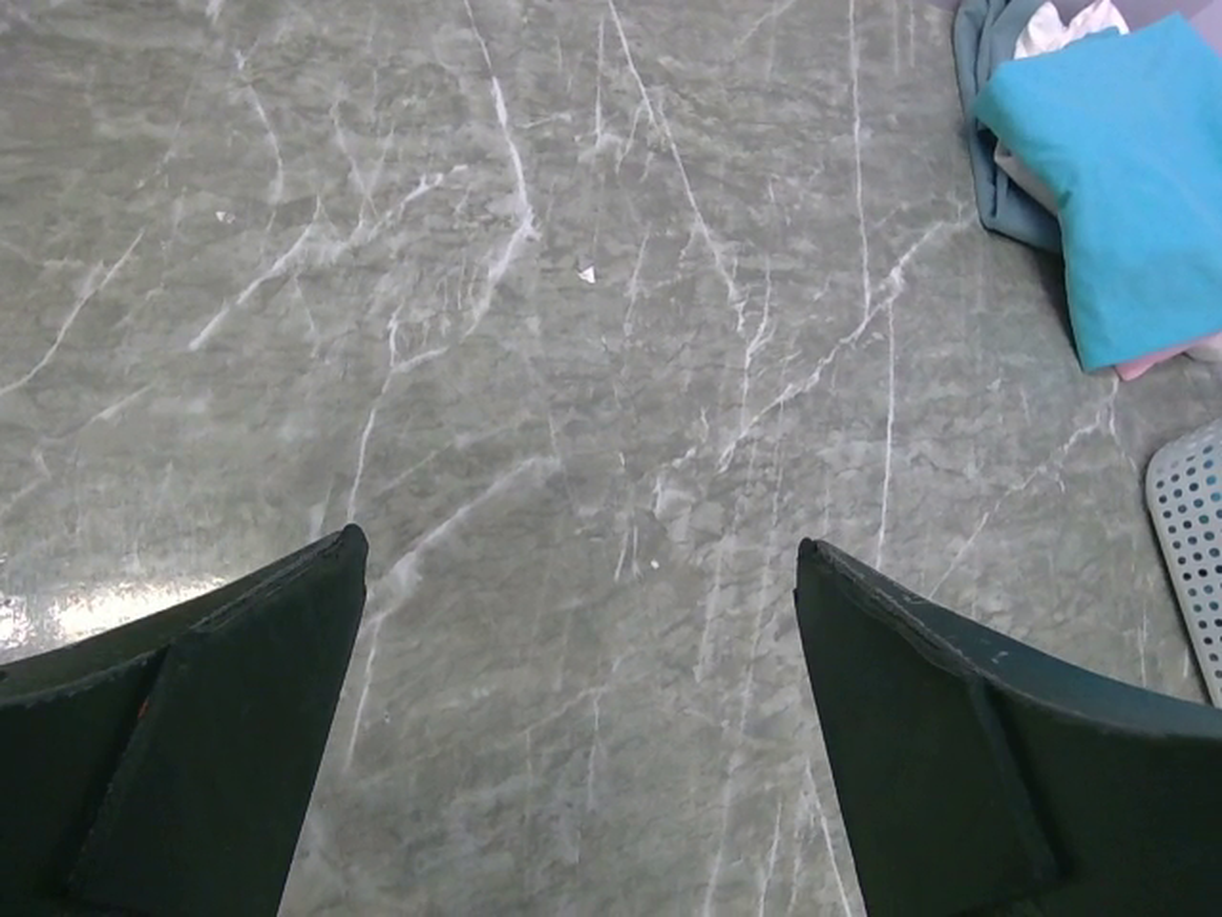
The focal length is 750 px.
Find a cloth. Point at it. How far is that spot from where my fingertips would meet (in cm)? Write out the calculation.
Where the fingertips would meet: at (578, 552), depth ≈ 14.9 cm
Cloth: at (1127, 157), depth ≈ 52.1 cm
Ahead = object depth - fingertip depth = 52.1 - 14.9 = 37.2 cm
Right of the fingertips ≈ 37.2 cm
Down from the fingertips ≈ -23.3 cm
Distance = sqrt(ahead^2 + right^2 + down^2) = sqrt(37.2^2 + 37.2^2 + (-23.3)^2) = 57.5 cm
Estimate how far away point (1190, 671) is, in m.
0.514
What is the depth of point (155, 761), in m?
0.082
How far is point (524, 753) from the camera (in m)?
0.320
